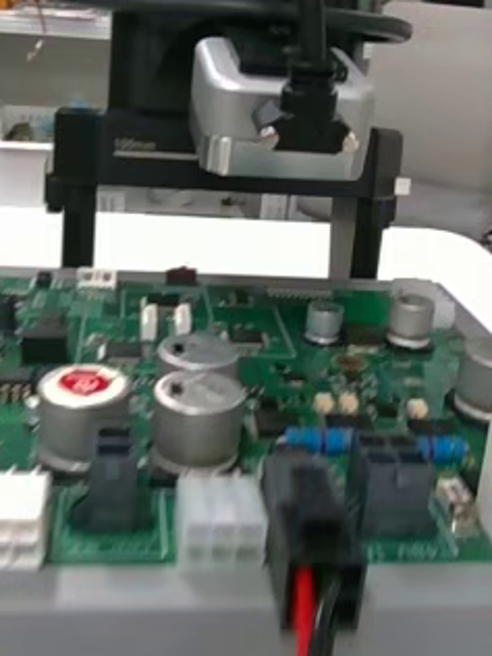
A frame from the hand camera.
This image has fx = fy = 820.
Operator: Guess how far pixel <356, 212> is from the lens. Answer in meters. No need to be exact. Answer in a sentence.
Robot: Pixel <356, 212> sits 0.3 meters from the camera.
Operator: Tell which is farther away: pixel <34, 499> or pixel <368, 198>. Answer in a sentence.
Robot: Measured from the camera, the farther of pixel <34, 499> and pixel <368, 198> is pixel <368, 198>.
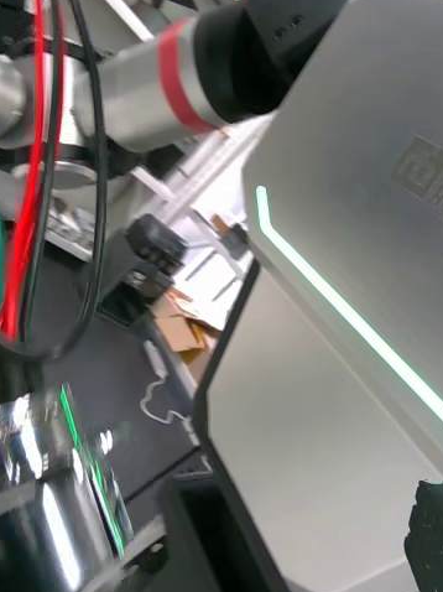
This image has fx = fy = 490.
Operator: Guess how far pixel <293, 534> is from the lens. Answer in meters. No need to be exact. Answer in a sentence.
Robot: Pixel <293, 534> sits 0.2 meters from the camera.
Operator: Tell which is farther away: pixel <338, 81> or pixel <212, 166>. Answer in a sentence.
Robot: Measured from the camera, the farther of pixel <338, 81> and pixel <212, 166> is pixel <212, 166>.
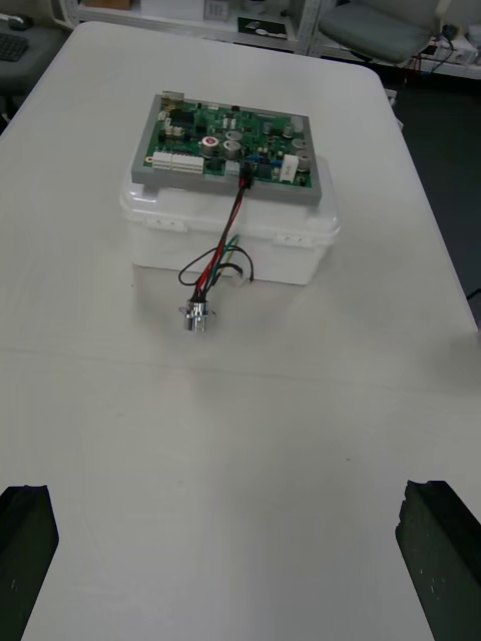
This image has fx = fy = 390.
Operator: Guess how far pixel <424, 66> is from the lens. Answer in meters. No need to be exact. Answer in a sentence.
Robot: Pixel <424, 66> sits 2.6 meters from the camera.
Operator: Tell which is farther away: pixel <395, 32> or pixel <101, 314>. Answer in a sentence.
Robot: Measured from the camera, the farther of pixel <395, 32> and pixel <101, 314> is pixel <395, 32>.
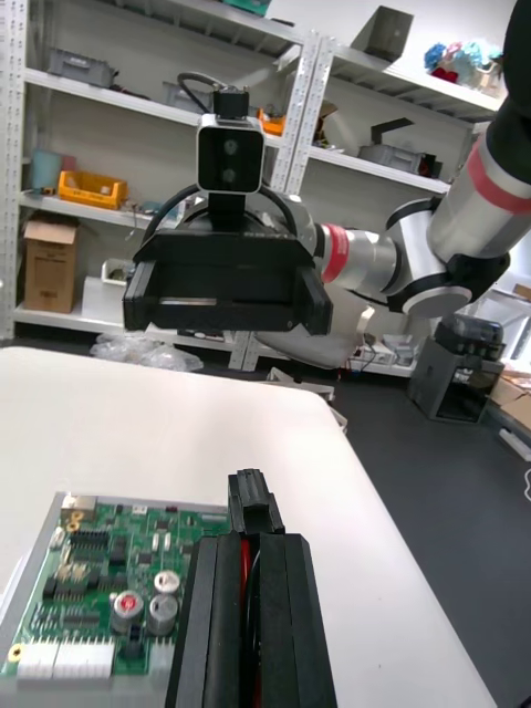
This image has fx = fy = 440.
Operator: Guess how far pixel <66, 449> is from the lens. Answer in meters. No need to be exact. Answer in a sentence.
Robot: Pixel <66, 449> sits 0.7 meters from the camera.
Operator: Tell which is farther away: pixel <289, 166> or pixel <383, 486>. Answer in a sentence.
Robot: Measured from the camera, the farther of pixel <289, 166> and pixel <383, 486> is pixel <289, 166>.
